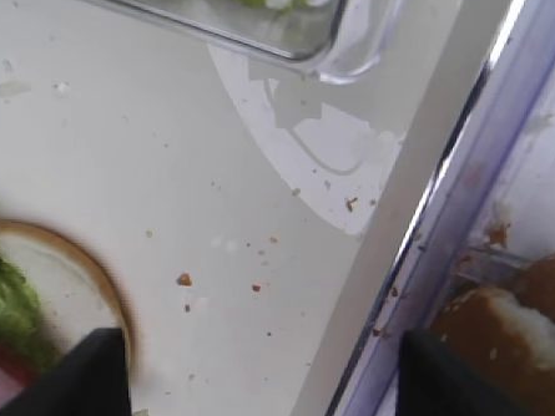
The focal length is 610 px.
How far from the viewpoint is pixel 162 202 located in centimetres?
22.0

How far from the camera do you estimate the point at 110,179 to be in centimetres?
22.0

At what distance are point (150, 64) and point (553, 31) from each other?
0.402 feet

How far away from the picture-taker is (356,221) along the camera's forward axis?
0.687ft

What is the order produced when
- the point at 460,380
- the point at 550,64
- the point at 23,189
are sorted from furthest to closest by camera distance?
1. the point at 23,189
2. the point at 550,64
3. the point at 460,380

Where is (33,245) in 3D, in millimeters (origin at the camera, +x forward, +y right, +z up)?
(222, -90, -14)

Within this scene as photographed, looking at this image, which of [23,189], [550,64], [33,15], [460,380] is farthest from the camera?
[23,189]

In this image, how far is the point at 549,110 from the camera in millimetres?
185

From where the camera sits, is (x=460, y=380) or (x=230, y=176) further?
(x=230, y=176)

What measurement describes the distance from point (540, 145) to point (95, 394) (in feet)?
0.50

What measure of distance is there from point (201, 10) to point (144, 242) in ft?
0.29

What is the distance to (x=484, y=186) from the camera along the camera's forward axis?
198 mm

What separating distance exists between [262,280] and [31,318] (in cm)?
9.0

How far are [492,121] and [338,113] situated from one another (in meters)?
0.05

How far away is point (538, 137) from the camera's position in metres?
0.19

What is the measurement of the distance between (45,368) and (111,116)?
0.10 metres

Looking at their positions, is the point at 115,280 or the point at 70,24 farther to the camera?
the point at 115,280

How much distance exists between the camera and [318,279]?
221 millimetres

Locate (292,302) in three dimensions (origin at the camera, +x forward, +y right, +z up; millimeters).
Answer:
(227, 6, -35)

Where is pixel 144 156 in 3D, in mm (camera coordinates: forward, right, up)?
(214, -47, 18)

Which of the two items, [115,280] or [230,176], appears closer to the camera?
[230,176]

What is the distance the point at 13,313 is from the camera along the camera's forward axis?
226 mm

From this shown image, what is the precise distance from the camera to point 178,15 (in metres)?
0.19
